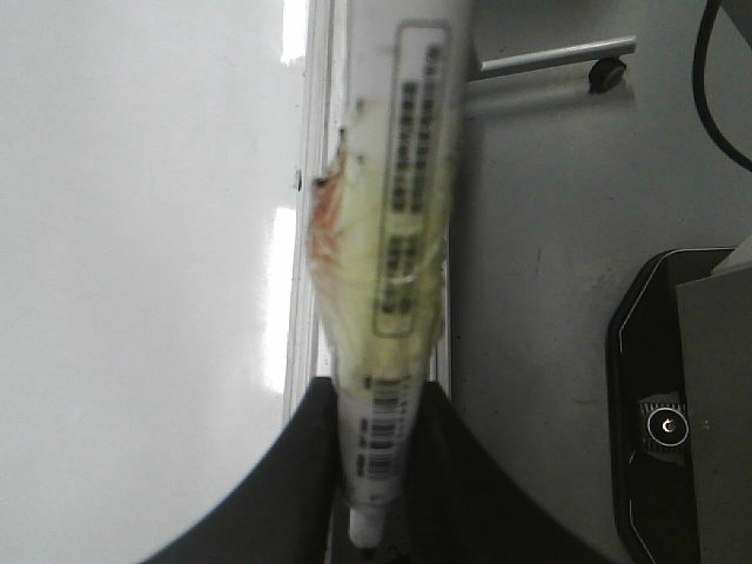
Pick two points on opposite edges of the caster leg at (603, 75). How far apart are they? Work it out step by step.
True span ≈ 6.3 cm
Edges: (589, 75), (623, 75)
Span in the image = 623 − 589 = 34 px
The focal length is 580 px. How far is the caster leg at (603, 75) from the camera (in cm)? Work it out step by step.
Distance from the camera = focal length × true span / span in the image = 580 × 6.3 / 34 = 107.5 cm
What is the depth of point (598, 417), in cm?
95.3
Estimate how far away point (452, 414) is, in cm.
9.8
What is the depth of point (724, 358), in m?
0.693
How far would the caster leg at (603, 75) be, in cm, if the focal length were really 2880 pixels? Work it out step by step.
Distance from the camera = focal length × true span / span in the image = 2880 × 6.3 / 34 = 533.6 cm
